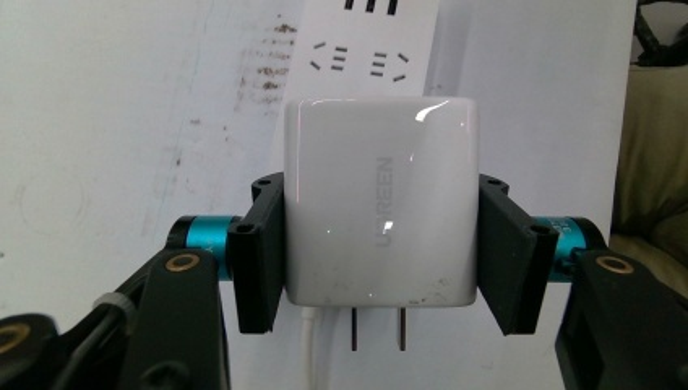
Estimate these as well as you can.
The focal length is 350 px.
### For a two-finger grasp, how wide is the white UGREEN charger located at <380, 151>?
4.2cm

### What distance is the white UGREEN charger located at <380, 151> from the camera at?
7.5cm

